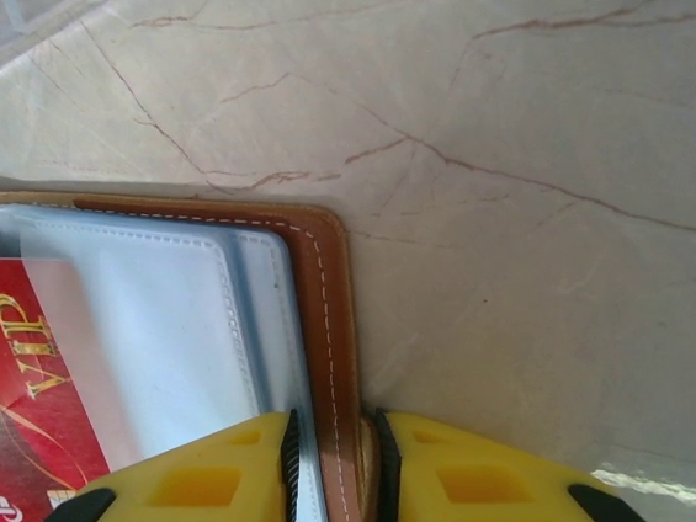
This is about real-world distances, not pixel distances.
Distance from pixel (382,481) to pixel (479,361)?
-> 1 in.
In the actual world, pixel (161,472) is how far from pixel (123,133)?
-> 2 in.
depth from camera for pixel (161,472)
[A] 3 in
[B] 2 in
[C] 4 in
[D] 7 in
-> A
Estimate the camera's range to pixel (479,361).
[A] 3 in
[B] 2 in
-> A
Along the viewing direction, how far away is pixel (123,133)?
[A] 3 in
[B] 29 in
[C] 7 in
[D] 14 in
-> A
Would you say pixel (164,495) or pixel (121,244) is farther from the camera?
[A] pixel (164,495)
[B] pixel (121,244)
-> B
